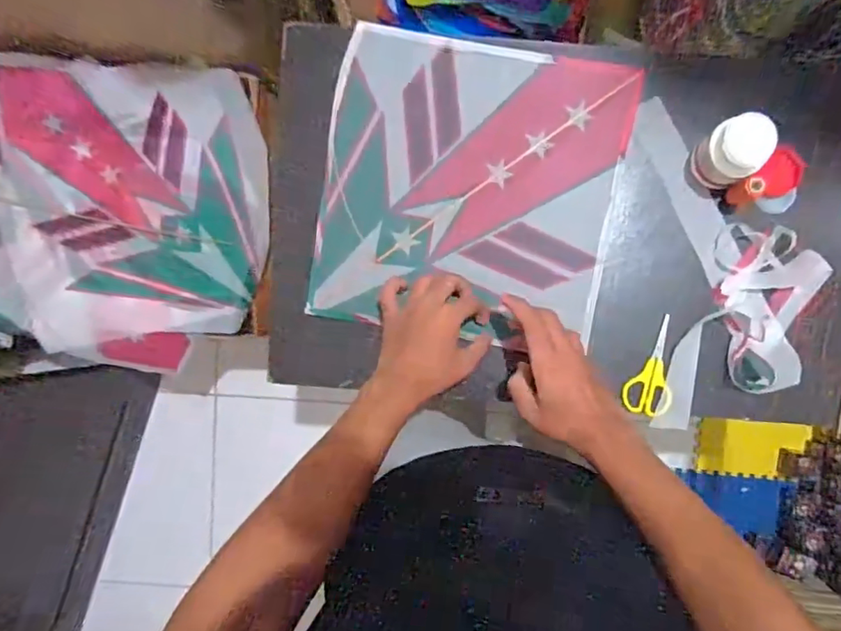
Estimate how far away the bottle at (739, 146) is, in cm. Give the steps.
Edge pixels: (701, 184), (769, 117)
Real span ≈ 9.7 cm
Span in the image = √((769 − 701)² + (184 − 117)²) = 95 px
Focal length ≈ 540 px
Distance = focal length × real span / span in the image = 540 × 9.7 / 95 = 55.1 cm
